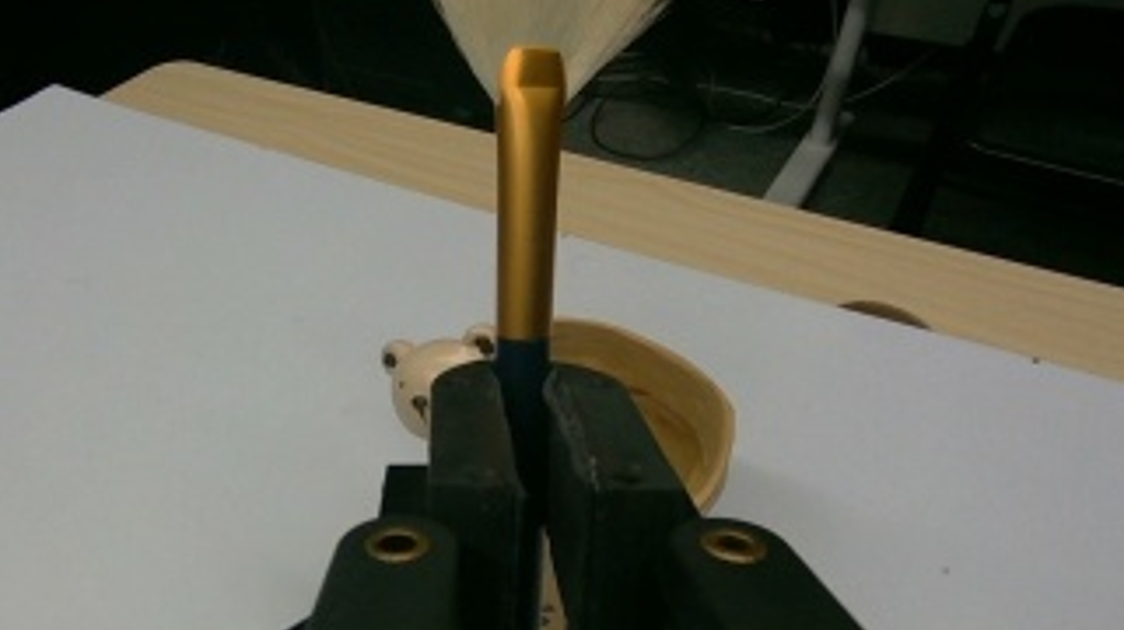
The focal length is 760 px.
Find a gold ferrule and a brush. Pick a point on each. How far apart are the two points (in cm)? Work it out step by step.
Gold ferrule: at (533, 78), depth ≈ 8.1 cm
Brush: at (544, 19), depth ≈ 8.3 cm
Gap in the image plane ≈ 0.7 cm
Depth gap = 8.3 - 8.1 = 0.2 cm
Total distance = √(gap in the image plane² + depth gap²) = √(0.7² + 0.2²) = 0.7 cm
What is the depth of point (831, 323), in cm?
31.5
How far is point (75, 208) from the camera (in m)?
0.422
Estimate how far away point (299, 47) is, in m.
1.612
